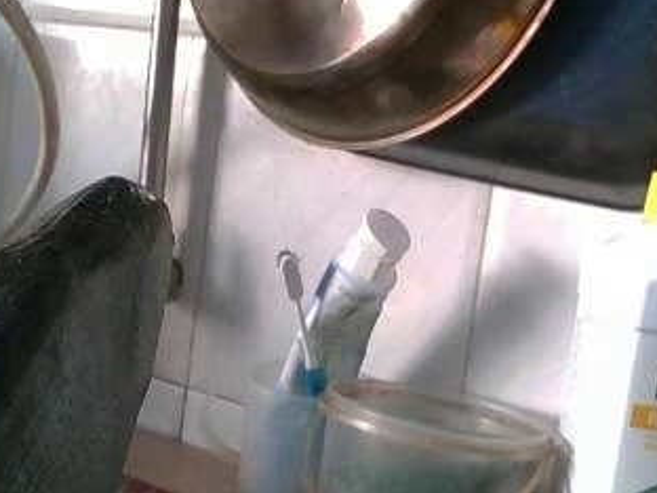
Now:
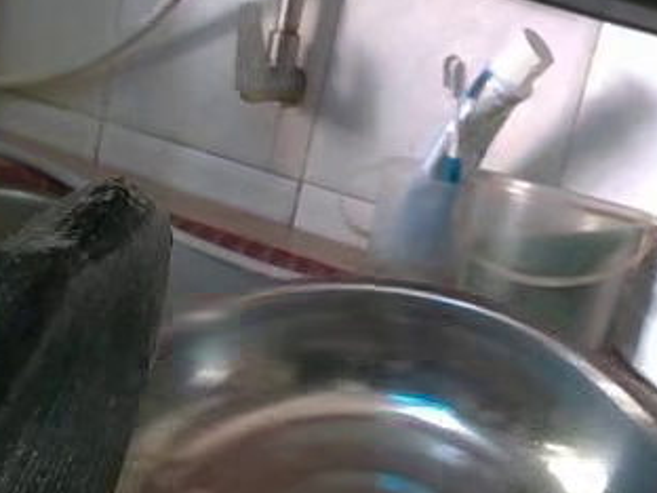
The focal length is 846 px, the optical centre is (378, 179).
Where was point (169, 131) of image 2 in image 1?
hidden
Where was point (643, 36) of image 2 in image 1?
[536, 198]
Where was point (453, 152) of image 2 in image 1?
[309, 363]
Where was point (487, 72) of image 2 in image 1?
[333, 265]
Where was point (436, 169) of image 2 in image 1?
[295, 383]
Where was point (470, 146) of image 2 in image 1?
[336, 350]
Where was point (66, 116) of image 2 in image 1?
out of view
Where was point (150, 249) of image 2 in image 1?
on the gripper
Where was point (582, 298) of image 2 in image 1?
out of view
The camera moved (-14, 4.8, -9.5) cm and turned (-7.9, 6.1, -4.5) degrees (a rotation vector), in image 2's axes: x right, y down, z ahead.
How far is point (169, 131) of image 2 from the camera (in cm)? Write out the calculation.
Match in image 1: hidden, so can't triangulate
Depth ≈ 70.2 cm
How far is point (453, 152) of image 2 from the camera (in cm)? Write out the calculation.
Match in image 1: (309, 363)
Lens distortion: small
Corrected for the turn = (309, 363) rotated by (7.9, -6.1, 4.5) degrees = (210, 236)
Shift in x = 210 - 453 = -243 px
Pixels from centre = 210 - 378 = -168 px
Depth = (focal length * move right - pixels from centre * move ahead) / shift = (846 * (-14) - (-168) * (-9.5)) / (-243) = (-11844 - 1596) / (-243) = -13440 / (-243) = 55.3 cm
